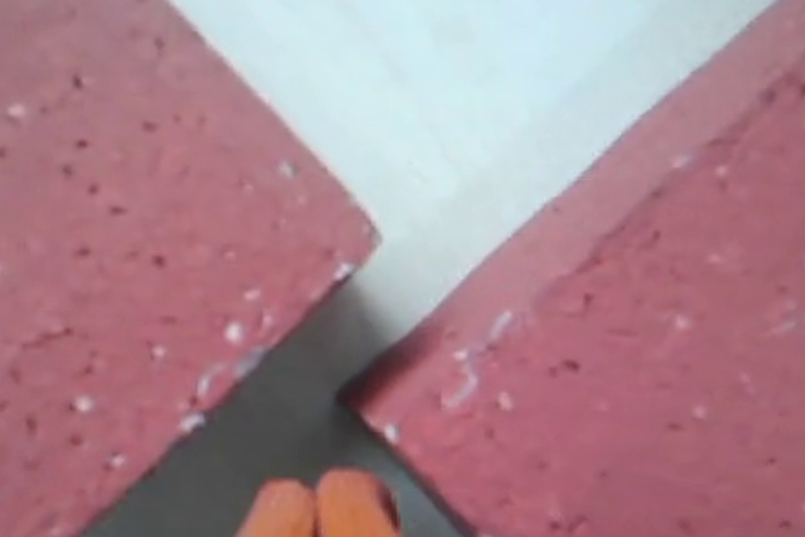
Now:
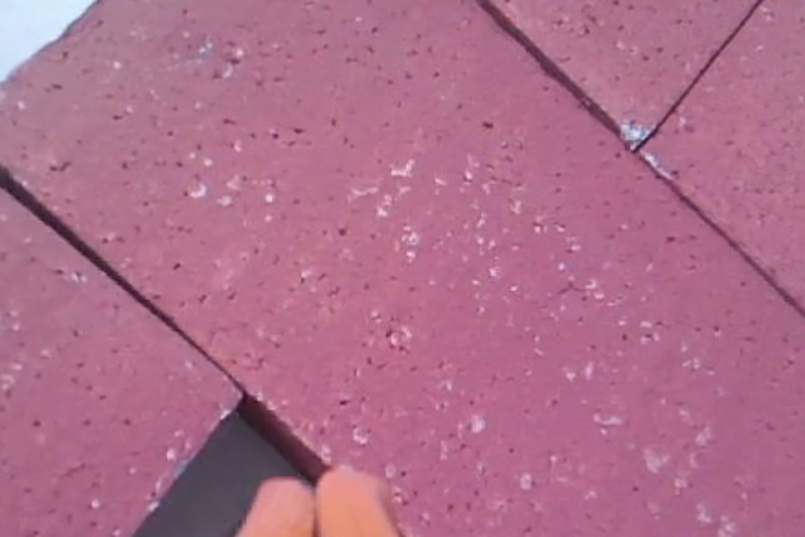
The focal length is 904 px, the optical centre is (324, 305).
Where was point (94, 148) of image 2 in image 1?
[631, 488]
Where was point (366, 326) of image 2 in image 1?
out of view
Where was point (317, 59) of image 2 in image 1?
out of view
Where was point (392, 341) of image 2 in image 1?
out of view
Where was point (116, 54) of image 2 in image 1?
[686, 301]
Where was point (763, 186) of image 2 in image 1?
out of view
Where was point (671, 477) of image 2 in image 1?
out of view
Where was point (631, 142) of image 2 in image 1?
out of view
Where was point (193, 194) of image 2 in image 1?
out of view
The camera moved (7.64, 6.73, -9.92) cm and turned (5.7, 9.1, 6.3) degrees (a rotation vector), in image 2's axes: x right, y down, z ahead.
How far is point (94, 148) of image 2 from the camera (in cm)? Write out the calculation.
In image 1: (631, 488)
Lens distortion: small
Corrected for the turn = (631, 488) rotated by (-5.7, -9.1, -6.3) degrees = (506, 547)
Parallax in x = 506 − 94 = 412 px
Pixels from centre = 506 − 324 = 182 px
Depth = (focal length × move right − pixels from centre × move ahead) / parallax = (904 × 7.64 − 182 × (-9.92)) / 412 = (6906.56 − (-1805.44)) / 412 = 8712 / 412 = 21.1 cm
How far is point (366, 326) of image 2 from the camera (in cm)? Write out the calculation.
In image 1: out of view, so can't triangulate
Depth by eye ≈ 22.1 cm
